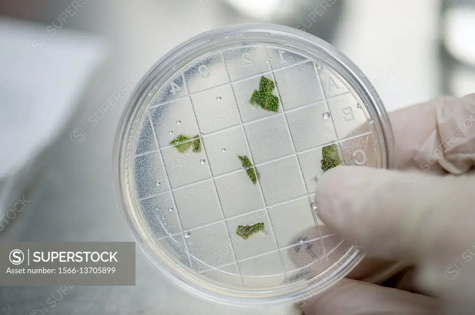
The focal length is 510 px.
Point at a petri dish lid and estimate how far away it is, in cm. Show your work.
Pixel: (245, 162)
Endpoints: (201, 297), (289, 27)
Span in the image = √((289 - 201)² + (297 - 27)²) = 284 px
Physical span ≈ 8.9 cm
Distance = focal length × physical span / span in the image = 510 × 8.9 / 284 = 16.0 cm
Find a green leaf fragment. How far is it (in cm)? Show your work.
Pixel: (265, 96)
Endpoints: (260, 77), (269, 111)
Span in the image = √((269 - 260)² + (111 - 77)²) = 35 px
Physical span ≈ 1.1 cm
Distance = focal length × physical span / span in the image = 510 × 1.1 / 35 = 16.0 cm
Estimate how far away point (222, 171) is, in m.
0.159
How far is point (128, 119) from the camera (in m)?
0.159
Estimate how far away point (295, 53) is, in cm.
16.1
